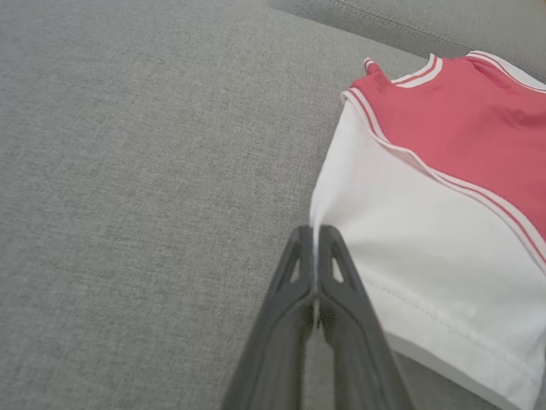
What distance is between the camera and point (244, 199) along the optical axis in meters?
0.170

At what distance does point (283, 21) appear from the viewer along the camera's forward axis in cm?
30.1

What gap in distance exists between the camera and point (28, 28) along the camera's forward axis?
0.744 feet

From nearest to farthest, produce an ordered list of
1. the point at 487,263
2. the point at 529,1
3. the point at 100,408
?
the point at 100,408 < the point at 487,263 < the point at 529,1

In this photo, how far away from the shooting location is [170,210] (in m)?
0.161

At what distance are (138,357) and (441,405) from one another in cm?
11.6

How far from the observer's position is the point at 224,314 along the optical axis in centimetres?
13.9

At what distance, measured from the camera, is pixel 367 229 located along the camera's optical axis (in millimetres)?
145

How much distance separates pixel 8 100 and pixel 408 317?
0.211 metres

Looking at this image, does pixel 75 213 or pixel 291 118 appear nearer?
pixel 75 213

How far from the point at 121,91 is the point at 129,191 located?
0.070 meters

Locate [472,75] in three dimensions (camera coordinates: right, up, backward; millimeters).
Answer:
(173, 113, -288)

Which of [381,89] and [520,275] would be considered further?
[381,89]

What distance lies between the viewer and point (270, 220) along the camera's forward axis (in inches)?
6.50

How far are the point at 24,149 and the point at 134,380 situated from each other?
115 millimetres

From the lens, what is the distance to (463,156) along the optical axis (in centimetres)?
21.1

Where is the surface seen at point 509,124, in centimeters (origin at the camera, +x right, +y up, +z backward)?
(17.9, 6.2, -24.9)

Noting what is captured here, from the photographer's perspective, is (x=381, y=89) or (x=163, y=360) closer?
(x=163, y=360)

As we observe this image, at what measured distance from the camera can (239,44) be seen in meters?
0.255

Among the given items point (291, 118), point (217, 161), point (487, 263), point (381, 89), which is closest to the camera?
point (487, 263)

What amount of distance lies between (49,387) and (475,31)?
1.918ft

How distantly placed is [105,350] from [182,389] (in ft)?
0.097

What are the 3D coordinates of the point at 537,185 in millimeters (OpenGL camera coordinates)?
(163, 12, -200)
